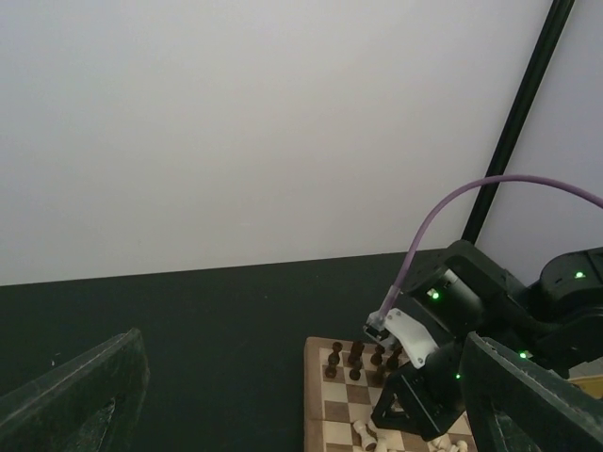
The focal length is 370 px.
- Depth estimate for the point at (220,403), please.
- 466 millimeters
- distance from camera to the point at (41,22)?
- 488 millimeters
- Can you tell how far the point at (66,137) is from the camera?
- 563 millimeters
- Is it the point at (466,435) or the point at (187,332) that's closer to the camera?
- the point at (466,435)
